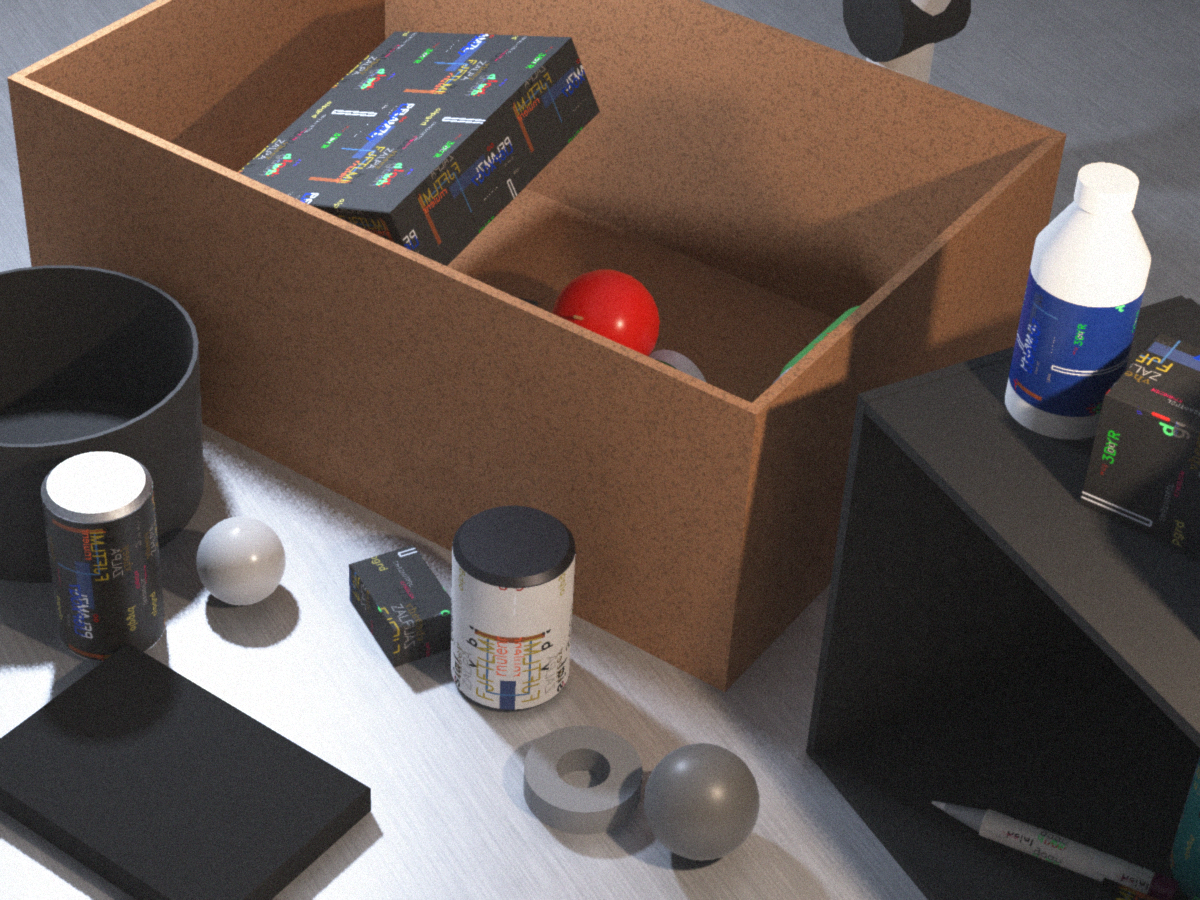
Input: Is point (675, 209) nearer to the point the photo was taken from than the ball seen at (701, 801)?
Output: No.
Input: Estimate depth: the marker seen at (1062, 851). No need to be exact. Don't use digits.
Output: One hundred thirty-three centimetres.
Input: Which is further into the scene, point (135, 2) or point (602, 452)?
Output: Point (135, 2).
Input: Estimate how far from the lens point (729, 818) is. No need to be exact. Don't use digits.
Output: One hundred thirty centimetres.
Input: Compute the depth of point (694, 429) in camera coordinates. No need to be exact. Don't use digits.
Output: One hundred thirty-five centimetres.
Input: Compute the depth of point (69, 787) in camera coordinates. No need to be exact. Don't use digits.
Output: One hundred thirty-three centimetres.
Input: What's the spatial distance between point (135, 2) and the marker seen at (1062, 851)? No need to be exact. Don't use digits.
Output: One hundred twenty-three centimetres.
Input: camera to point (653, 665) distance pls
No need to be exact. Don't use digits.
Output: One hundred forty-six centimetres.
